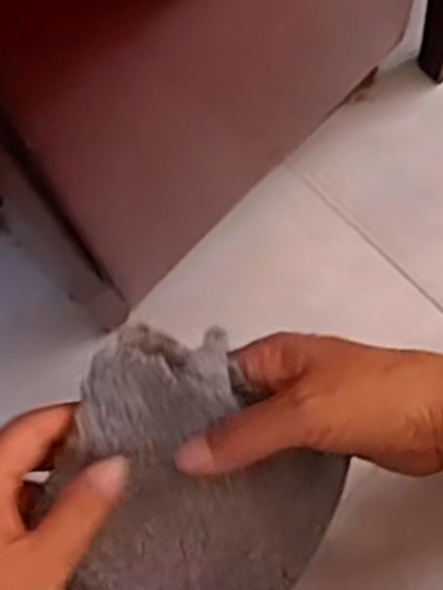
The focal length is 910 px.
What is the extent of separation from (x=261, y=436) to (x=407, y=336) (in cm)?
44.5

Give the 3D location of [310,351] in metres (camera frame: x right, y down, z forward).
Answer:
(0.038, 0.024, 0.385)

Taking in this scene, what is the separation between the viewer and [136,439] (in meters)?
0.397

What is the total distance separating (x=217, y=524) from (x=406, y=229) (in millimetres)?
481

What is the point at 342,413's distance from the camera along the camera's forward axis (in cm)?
36.8

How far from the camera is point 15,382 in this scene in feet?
2.623

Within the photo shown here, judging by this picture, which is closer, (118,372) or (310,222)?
(118,372)

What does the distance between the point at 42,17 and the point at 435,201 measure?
0.386 meters

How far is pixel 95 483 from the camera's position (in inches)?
15.06

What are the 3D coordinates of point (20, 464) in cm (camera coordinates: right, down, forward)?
(-8.2, 6.9, 37.6)

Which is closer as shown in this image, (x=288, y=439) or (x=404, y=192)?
(x=288, y=439)

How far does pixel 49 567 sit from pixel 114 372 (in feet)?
0.280

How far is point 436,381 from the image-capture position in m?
0.362

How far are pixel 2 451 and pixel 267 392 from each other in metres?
0.114

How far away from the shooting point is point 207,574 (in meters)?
0.397

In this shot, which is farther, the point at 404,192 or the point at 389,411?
the point at 404,192

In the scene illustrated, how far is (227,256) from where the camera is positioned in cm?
81.2

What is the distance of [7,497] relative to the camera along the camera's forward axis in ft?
1.191

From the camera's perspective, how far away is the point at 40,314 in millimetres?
803

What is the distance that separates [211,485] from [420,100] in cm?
55.6

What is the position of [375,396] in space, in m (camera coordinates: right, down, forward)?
(0.062, 0.041, 0.363)
